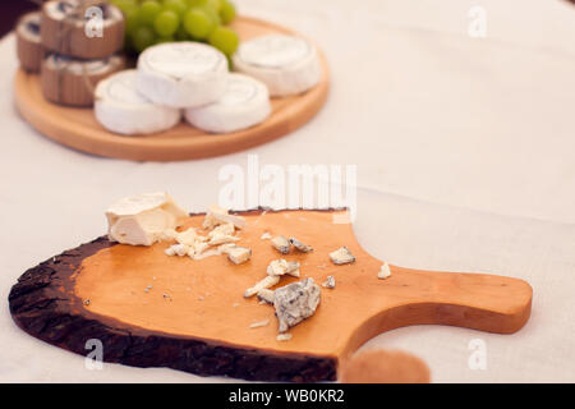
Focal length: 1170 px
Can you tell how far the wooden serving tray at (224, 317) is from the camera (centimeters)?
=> 87.7
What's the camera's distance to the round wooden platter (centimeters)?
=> 113.1
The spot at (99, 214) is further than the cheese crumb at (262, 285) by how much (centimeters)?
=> 14.1
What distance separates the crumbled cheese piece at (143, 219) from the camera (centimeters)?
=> 95.6
